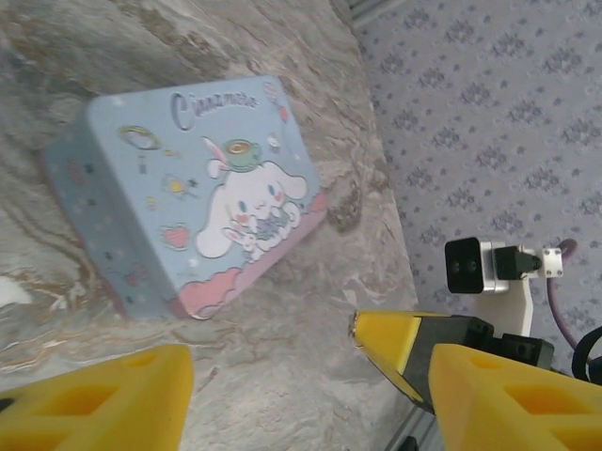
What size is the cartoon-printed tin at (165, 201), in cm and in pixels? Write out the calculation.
Real span ≈ 18.3 cm
Endpoints: (80, 236), (303, 147)
Span in pixels = √((303 − 80)² + (236 − 147)²) = 240 px
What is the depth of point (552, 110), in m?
0.565
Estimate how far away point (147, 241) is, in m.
0.189
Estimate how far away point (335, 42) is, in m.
0.612
